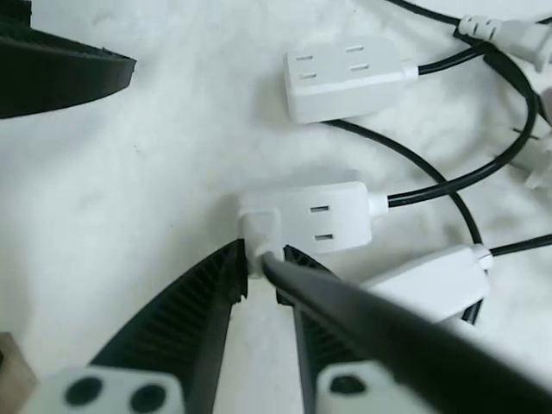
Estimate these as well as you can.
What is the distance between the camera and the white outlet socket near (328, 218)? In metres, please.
0.145 meters

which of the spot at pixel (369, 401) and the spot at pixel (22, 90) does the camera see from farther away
The spot at pixel (22, 90)

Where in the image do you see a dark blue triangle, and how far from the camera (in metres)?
Not found

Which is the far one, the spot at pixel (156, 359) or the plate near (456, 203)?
Not visible

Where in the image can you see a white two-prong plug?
(260, 226)

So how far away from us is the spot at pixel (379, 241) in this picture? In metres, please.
0.167 meters

